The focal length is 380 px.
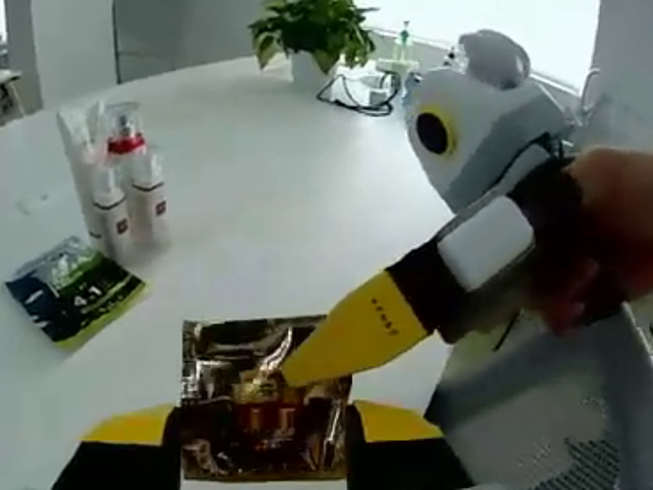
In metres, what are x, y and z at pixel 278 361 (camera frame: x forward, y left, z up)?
(0.125, 0.016, -0.041)

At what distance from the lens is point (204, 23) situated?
100.91 inches

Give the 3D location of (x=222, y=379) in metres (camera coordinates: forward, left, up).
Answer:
(0.121, 0.035, -0.047)

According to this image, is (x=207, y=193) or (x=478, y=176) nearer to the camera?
(x=478, y=176)

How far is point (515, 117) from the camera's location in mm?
142

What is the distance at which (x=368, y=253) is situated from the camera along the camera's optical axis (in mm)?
462

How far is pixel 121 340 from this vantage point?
0.300m

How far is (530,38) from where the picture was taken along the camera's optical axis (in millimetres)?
1784

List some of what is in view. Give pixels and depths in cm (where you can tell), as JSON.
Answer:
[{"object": "mesh chair", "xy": [558, 453]}, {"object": "potted plant", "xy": [314, 20], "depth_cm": 92.0}, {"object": "green packet", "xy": [75, 287], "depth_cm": 33.2}, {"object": "white round table", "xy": [257, 188], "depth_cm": 55.3}, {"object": "gold foil sachet", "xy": [243, 400], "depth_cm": 11.9}]

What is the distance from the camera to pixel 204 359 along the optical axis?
0.123 m

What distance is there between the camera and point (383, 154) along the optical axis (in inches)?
28.66

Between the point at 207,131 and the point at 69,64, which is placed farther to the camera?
the point at 69,64

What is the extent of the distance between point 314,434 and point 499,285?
82 millimetres

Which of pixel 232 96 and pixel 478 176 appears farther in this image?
pixel 232 96

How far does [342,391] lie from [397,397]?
0.208 meters

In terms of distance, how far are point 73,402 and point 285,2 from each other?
1.181 metres

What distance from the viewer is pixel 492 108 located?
146 mm

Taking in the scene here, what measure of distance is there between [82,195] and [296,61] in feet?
2.975
